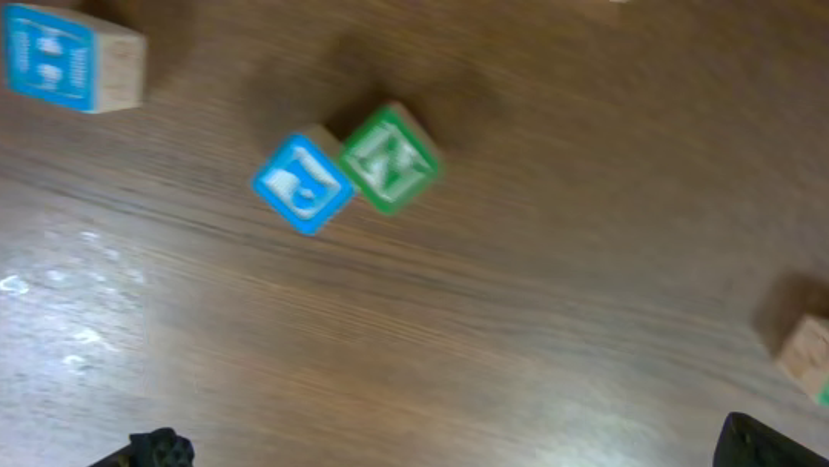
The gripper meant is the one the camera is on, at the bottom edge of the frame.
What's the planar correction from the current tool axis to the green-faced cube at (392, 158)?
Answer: left by 1.7 cm; up by 3.0 cm
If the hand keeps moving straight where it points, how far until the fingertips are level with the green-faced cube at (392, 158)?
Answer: 11.7 cm
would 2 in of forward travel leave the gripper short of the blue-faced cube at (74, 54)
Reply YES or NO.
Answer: YES
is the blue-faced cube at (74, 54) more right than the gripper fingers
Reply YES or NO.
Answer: NO
